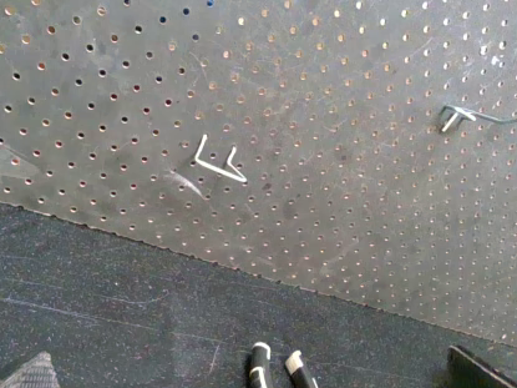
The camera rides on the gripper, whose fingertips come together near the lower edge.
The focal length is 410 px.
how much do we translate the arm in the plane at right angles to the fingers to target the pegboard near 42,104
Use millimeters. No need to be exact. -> left 160 and up 22
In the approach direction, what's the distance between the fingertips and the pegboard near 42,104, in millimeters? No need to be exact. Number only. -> 224
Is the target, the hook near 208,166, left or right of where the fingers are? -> left
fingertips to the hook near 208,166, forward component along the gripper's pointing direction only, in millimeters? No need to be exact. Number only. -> 264
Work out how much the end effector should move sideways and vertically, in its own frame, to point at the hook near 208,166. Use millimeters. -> left 45 and down 37
